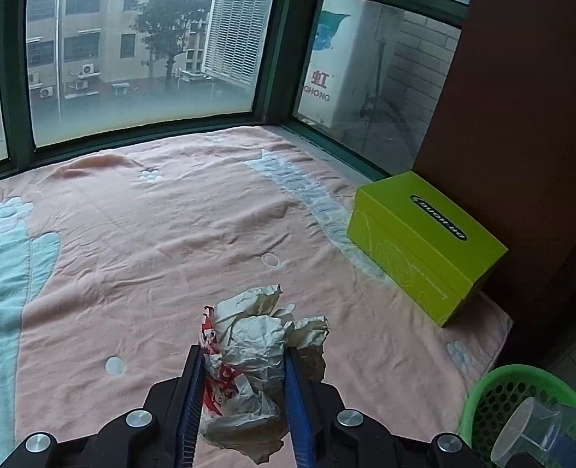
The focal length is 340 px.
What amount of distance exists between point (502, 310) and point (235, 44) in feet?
2.557

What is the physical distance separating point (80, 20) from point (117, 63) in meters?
0.128

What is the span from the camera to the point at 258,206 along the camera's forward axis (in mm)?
519

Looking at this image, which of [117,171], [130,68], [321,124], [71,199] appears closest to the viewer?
[71,199]

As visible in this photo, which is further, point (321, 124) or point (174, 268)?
point (321, 124)

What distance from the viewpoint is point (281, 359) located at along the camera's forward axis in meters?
0.104

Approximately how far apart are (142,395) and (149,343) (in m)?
0.058

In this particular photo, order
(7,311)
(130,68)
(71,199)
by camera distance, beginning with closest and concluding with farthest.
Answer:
(7,311) → (71,199) → (130,68)

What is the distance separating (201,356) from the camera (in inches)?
4.02

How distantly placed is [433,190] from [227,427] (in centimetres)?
49.5

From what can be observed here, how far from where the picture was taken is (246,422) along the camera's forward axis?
0.315ft

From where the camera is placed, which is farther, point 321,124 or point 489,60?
point 321,124

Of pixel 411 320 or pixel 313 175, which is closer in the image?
pixel 411 320

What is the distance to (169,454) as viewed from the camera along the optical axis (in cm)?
6.0

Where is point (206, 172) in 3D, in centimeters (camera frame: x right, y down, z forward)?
(-14.1, -11.1, 58.0)

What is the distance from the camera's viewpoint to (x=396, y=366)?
338 millimetres

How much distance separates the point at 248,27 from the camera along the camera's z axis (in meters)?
0.705

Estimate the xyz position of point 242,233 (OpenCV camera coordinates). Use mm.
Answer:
(-62, -1, 461)

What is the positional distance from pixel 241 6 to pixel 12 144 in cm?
57.5

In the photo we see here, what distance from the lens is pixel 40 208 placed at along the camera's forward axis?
40.8cm

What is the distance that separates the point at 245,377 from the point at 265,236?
37.0 centimetres

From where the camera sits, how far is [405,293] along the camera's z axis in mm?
441

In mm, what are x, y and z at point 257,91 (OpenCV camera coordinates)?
(-71, -382, 837)
